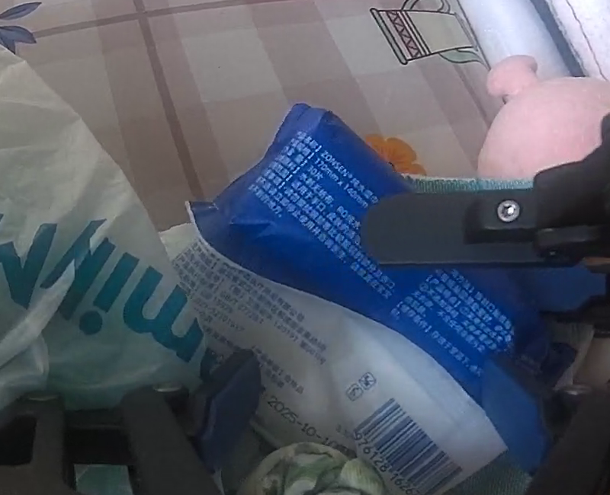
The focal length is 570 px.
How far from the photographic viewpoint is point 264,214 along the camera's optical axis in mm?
149

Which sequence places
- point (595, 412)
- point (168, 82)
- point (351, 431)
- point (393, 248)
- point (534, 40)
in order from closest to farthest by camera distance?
1. point (595, 412)
2. point (393, 248)
3. point (351, 431)
4. point (168, 82)
5. point (534, 40)

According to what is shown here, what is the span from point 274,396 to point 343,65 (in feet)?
0.56

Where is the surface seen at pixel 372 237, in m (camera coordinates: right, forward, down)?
(0.016, 0.132, -0.002)

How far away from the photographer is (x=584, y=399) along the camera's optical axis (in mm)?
91

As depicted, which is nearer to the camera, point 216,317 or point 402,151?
point 216,317

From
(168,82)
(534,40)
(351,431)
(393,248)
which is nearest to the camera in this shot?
(393,248)

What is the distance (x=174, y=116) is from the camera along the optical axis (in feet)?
0.74

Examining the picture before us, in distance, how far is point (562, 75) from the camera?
274 mm

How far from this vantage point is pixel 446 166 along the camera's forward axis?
0.837 feet

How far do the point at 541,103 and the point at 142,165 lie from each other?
0.15 m

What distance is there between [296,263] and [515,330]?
0.06 metres

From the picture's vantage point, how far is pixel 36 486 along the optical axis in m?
0.07

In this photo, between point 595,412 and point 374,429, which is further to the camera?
point 374,429

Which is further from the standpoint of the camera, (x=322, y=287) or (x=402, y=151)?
(x=402, y=151)

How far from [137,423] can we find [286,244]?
0.07m

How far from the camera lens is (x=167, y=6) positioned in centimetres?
24.7

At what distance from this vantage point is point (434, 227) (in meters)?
0.13

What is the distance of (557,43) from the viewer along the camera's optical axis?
0.28 metres

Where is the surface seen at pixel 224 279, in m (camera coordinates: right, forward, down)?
(-0.022, 0.155, 0.009)

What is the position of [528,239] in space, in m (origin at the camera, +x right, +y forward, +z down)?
(0.047, 0.114, -0.002)

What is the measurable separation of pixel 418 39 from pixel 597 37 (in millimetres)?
96

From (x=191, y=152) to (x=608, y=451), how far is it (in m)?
0.19
